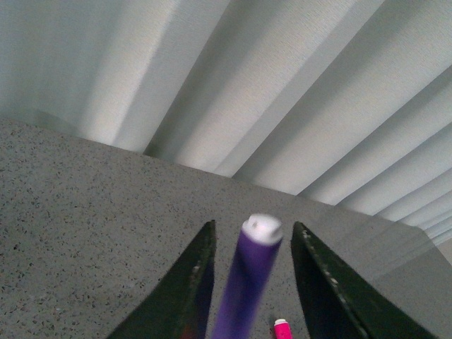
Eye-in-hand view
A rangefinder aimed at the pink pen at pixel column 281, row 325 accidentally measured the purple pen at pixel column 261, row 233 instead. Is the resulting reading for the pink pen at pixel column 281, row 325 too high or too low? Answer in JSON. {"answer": "too low"}
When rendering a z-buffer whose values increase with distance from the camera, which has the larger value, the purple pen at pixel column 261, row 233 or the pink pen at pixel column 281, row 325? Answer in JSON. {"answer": "the pink pen"}
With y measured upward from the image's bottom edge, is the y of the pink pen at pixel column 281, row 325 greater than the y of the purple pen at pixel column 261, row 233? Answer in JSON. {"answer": "no"}
